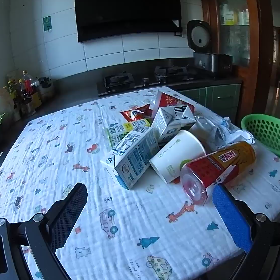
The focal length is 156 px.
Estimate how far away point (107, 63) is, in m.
1.17
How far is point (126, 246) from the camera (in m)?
0.18
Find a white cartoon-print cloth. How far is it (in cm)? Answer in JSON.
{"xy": [123, 230], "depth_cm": 20.7}
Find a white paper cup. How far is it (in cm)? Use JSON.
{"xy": [178, 154], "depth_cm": 25.3}
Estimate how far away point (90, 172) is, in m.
0.32
